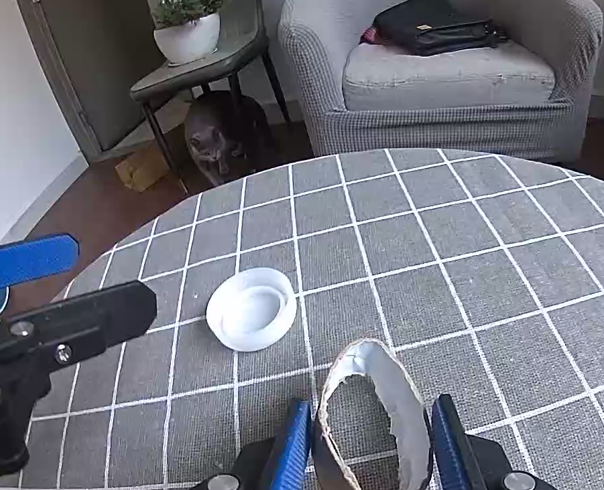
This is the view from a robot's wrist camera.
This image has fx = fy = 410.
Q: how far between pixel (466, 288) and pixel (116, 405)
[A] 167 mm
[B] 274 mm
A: [A] 167 mm
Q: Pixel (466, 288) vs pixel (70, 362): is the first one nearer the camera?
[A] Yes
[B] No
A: [B] No
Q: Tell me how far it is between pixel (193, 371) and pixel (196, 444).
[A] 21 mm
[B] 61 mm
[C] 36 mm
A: [C] 36 mm
